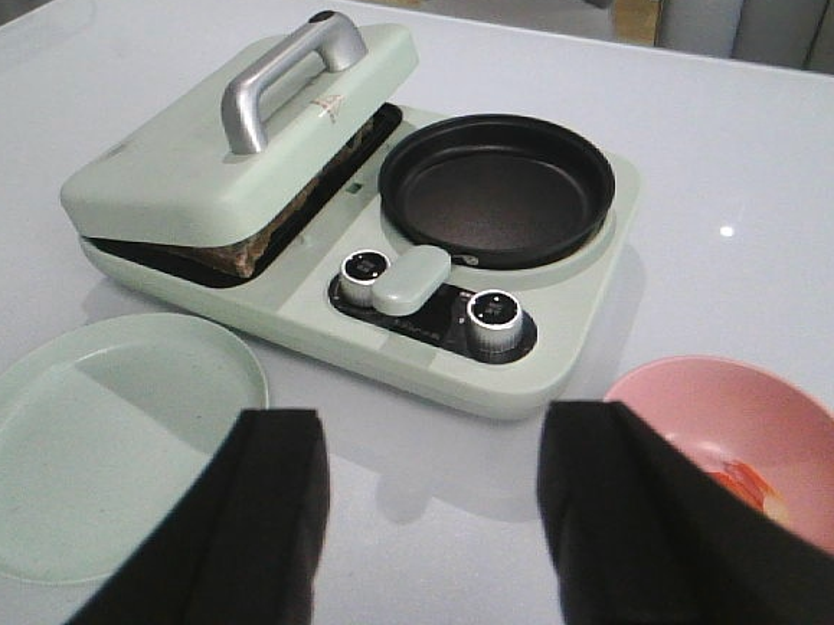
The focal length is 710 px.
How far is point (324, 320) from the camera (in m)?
0.427
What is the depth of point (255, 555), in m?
0.076
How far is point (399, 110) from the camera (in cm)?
60.6
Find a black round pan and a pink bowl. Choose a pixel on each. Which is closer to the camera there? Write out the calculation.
Black round pan: at (504, 192), depth ≈ 52.1 cm
Pink bowl: at (723, 409), depth ≈ 40.4 cm
Compare the depths: 40.4 < 52.1
Closer: pink bowl
